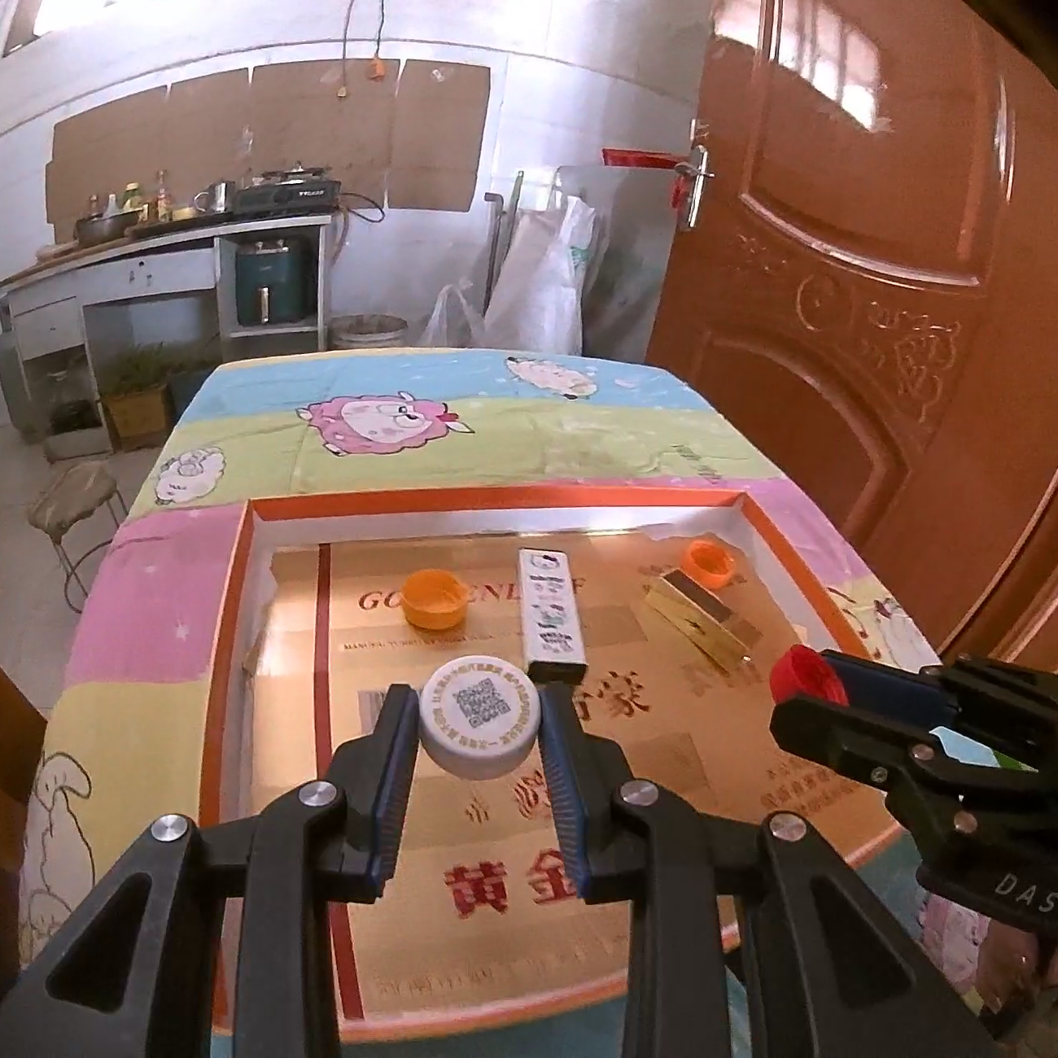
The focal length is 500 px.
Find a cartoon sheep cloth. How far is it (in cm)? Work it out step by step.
Pixel: (403, 424)
Edges: (314, 429), (459, 419)
Span in the image = sqrt((459 - 314)^2 + (429 - 419)^2) = 145 px
True span ≈ 11.4 cm
Depth = focal length * true span / span in the image = 500 * 11.4 / 145 = 39.3 cm
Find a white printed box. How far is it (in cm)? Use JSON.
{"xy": [548, 623], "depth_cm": 21.5}
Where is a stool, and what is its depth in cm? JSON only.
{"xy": [77, 505], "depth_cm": 82.6}
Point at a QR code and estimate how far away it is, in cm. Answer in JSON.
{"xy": [480, 713], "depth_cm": 11.5}
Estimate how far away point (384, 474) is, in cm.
31.8
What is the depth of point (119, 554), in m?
0.233
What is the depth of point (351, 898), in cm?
6.7
